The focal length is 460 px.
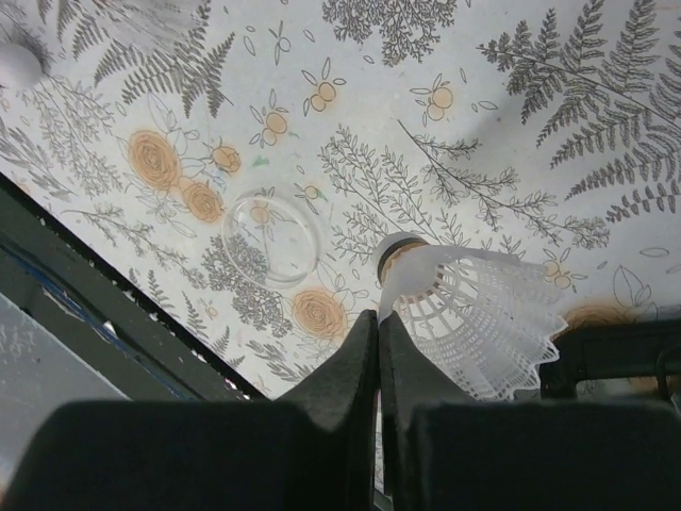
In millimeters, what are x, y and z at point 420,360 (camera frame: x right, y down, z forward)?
(17, 22, 96)

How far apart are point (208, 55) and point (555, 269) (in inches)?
8.72

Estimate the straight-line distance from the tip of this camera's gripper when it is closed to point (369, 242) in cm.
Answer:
12.8

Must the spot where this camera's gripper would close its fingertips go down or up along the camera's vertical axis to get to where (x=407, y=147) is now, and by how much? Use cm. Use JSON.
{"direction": "up", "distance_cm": 7.6}

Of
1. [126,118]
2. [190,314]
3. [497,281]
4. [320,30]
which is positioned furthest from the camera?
[190,314]

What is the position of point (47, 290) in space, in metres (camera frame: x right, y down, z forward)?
(-0.252, 0.030, 0.419)

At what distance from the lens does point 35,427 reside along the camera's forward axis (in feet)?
1.86

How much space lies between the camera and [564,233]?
22.5cm

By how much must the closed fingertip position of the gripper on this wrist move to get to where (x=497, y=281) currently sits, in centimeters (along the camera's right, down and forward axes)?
(4.7, -1.0, 2.1)

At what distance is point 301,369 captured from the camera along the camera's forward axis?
0.35 metres

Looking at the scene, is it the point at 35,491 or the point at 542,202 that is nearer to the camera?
the point at 35,491

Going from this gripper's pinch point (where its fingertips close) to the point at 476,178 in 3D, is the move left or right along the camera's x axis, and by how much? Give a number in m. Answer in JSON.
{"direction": "right", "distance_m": 0.057}

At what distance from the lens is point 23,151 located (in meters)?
0.35

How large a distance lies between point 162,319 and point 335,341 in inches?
6.13

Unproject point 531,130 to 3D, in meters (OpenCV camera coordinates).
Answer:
(0.090, -0.059, 0.210)

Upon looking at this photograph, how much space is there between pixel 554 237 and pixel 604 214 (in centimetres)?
2.6

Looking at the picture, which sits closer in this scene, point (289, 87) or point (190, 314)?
point (289, 87)

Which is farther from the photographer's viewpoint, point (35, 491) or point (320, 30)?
point (320, 30)

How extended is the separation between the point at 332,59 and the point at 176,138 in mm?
118

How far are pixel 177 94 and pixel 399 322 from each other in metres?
0.22

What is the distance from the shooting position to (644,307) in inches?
8.88

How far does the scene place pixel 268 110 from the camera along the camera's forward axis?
0.26 m

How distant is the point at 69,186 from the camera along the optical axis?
1.158 ft

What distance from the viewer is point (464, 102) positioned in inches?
8.52

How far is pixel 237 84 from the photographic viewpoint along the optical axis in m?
0.26

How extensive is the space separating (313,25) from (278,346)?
21.9 centimetres

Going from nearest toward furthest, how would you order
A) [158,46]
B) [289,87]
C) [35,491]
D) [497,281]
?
[35,491] < [497,281] < [289,87] < [158,46]
